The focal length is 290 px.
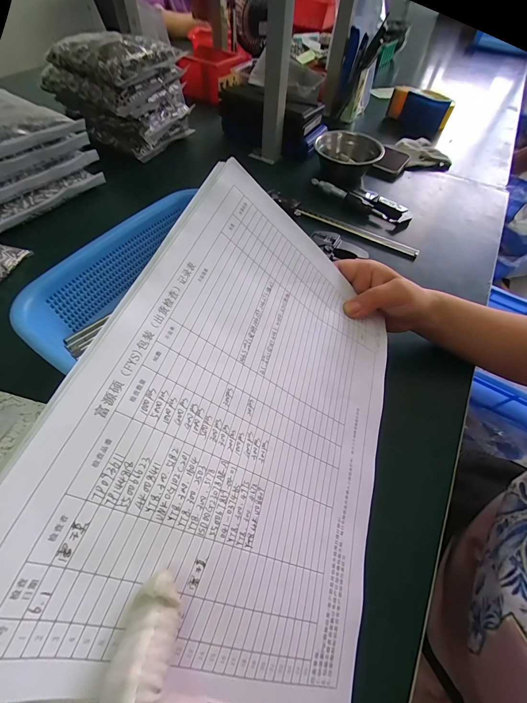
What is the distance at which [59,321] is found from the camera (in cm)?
31.5

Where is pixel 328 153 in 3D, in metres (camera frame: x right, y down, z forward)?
(0.127, -0.387, 0.564)

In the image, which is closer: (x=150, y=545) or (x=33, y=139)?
(x=150, y=545)

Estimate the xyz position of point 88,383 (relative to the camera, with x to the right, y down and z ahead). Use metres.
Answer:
(-0.081, 0.015, 0.134)

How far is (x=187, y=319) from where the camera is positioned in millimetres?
176

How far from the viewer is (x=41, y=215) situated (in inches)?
17.78

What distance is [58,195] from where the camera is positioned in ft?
1.480

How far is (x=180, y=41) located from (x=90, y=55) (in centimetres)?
44.3

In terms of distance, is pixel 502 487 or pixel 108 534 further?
pixel 502 487

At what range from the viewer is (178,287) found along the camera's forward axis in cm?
17.9

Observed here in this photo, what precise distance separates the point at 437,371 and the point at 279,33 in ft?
1.657

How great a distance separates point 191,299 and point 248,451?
100 millimetres

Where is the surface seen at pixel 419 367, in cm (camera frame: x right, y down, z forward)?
(19.4, 2.0, 35.9)

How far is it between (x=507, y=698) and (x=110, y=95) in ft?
2.570

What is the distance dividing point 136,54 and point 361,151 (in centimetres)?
40.9

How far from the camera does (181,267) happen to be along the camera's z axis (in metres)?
0.183

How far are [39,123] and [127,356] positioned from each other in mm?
459

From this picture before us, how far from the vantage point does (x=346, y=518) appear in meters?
0.199

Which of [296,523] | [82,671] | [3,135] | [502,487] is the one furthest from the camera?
[3,135]

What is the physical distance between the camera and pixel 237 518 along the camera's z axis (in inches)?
6.13

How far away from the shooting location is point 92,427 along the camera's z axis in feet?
0.425

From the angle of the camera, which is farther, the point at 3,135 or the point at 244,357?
the point at 3,135

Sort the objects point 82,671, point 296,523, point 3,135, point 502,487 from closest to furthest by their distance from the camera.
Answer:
point 82,671, point 296,523, point 502,487, point 3,135
